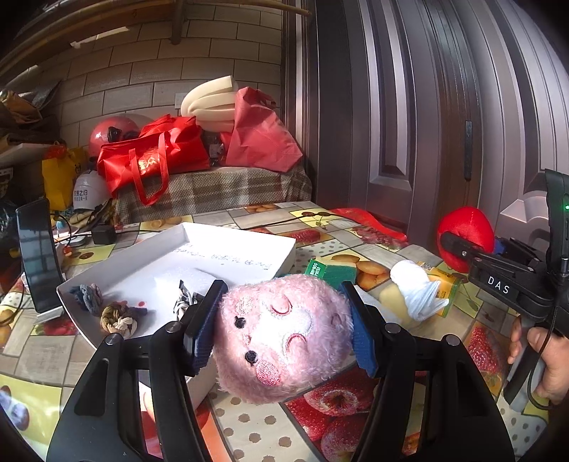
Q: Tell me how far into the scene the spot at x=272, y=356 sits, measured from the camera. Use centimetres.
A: 7.5
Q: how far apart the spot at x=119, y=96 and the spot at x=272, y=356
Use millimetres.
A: 1221
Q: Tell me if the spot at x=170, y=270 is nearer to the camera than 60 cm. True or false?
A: True.
